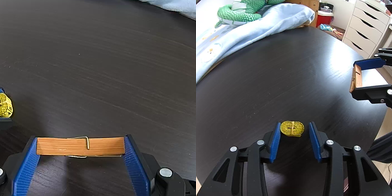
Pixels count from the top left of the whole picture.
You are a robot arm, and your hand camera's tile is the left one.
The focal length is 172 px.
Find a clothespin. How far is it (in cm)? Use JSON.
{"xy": [80, 145], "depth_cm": 11.2}
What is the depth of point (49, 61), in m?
0.219
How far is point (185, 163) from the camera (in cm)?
14.3
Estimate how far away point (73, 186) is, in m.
0.147
